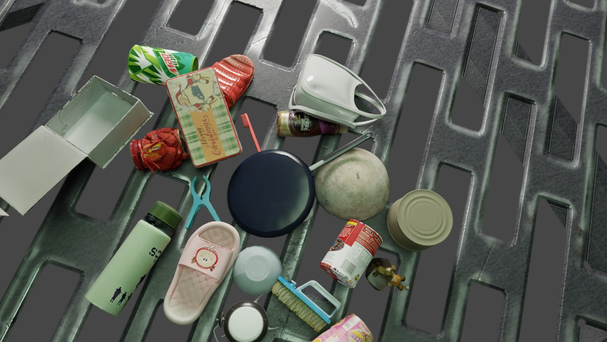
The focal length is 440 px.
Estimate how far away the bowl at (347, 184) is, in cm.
97.6
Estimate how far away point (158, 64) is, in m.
0.971
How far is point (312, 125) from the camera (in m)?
0.989
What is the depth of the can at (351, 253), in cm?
92.0
